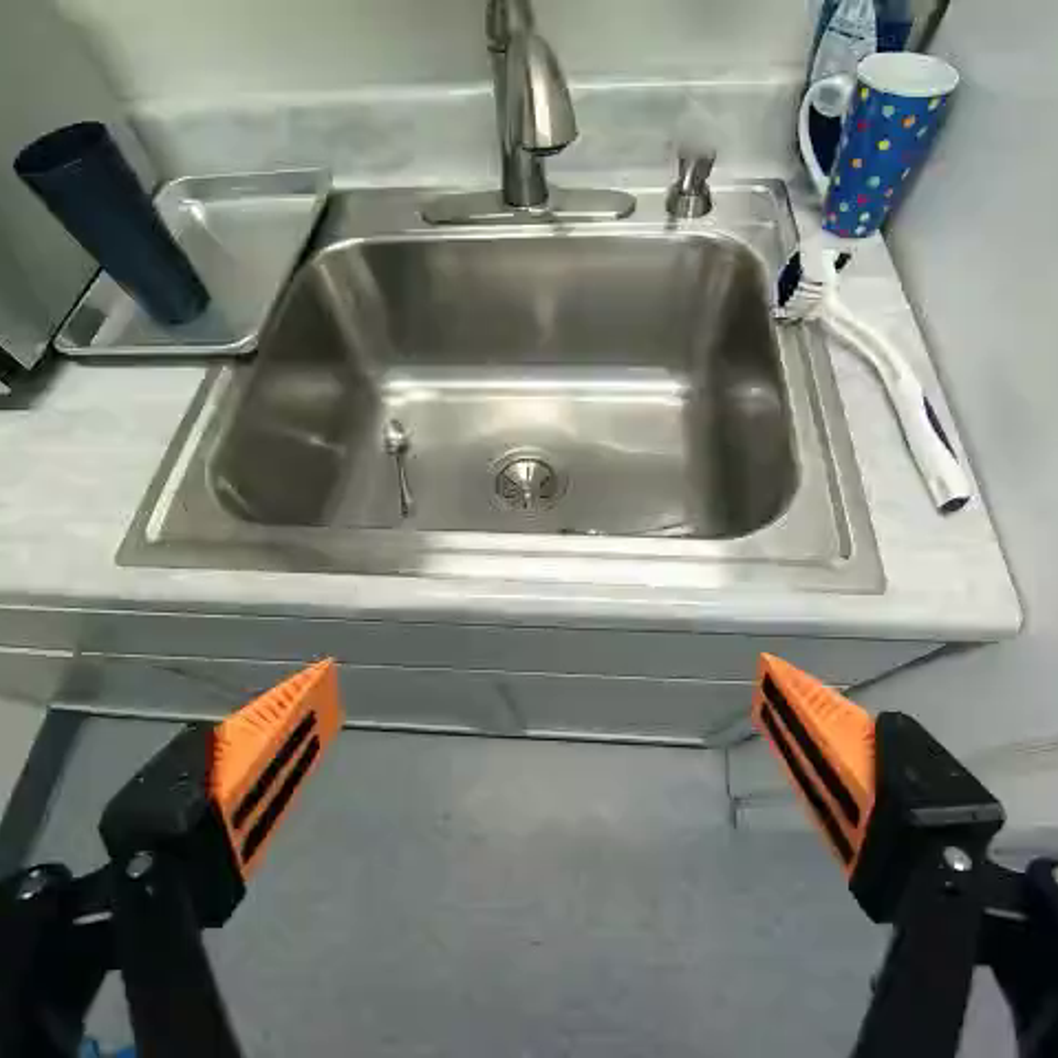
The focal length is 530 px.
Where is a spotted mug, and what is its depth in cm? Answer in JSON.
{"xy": [889, 146], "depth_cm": 49.1}
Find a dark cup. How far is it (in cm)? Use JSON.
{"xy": [113, 219], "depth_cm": 48.0}
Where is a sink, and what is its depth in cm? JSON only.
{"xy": [545, 386], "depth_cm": 77.3}
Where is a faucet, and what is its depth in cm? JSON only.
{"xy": [532, 109], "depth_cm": 38.7}
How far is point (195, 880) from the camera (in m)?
0.110
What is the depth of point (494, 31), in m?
0.491
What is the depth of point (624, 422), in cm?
75.1
